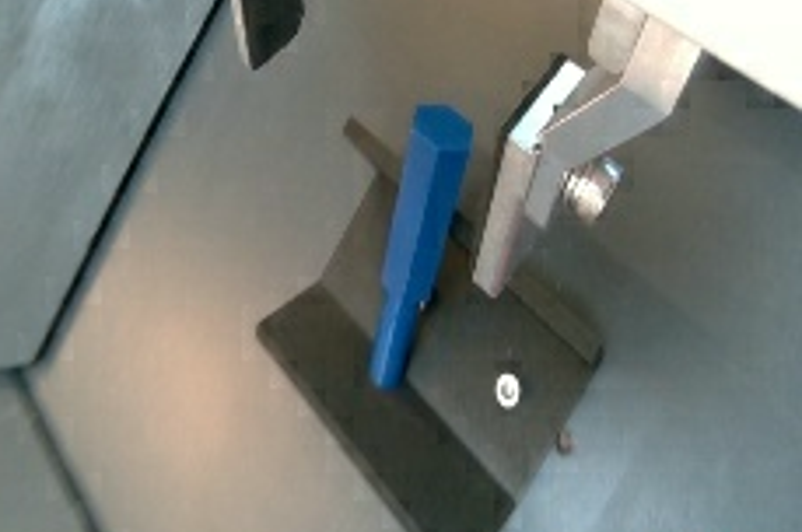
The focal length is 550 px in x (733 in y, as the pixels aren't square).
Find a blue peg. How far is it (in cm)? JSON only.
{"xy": [439, 148], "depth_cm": 17.4}
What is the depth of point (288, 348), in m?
0.247
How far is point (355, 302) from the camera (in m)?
0.266
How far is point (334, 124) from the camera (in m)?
0.296
